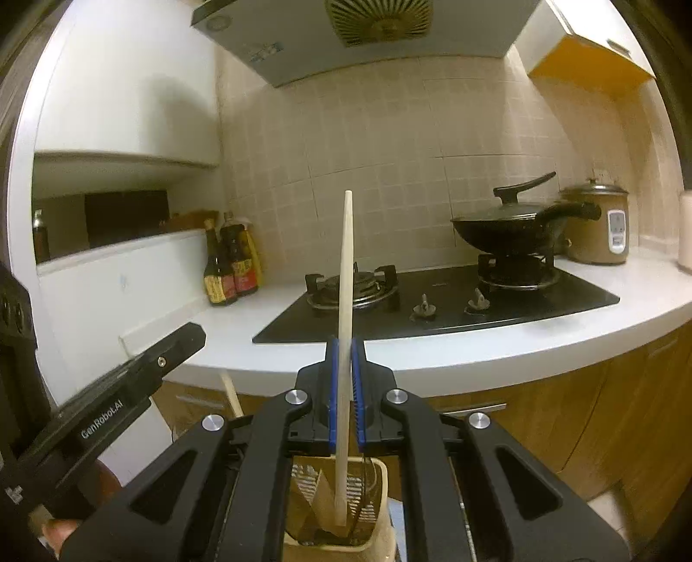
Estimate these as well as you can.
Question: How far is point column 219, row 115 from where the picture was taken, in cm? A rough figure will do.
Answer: 87 cm

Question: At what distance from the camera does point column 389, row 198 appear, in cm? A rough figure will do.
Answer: 85 cm

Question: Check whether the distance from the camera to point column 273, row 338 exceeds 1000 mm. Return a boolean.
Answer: false

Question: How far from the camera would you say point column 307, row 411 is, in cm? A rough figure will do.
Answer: 8 cm

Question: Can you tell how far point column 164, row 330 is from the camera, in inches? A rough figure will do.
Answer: 24 in

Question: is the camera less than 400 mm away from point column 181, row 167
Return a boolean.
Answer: false

